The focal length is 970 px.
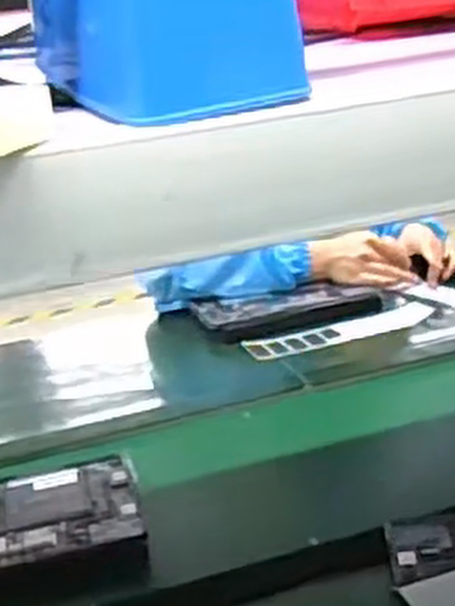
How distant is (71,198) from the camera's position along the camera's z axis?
342mm

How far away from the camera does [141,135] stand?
349 mm

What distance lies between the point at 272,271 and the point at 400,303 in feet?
0.635

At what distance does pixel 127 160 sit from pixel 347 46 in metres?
0.254

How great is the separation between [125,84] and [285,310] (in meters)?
1.046

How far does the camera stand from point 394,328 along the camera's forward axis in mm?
1338

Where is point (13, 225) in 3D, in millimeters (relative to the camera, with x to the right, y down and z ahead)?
(-74, -26, 336)

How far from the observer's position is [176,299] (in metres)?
1.465

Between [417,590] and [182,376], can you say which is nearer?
[417,590]

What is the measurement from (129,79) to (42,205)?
5.7cm

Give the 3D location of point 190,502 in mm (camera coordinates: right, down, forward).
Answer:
(-50, 268, 1287)

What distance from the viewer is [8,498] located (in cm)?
96.1

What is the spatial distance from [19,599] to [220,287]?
67.7 centimetres

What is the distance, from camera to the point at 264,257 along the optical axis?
1.422m

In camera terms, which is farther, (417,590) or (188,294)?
(188,294)

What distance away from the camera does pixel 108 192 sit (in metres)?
0.346

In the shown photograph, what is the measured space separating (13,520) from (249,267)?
60.8cm

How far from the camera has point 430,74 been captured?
0.385 m

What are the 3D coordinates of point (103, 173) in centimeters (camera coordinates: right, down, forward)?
(-4.3, -4.5, 34.3)

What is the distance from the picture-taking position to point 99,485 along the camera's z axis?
975 mm
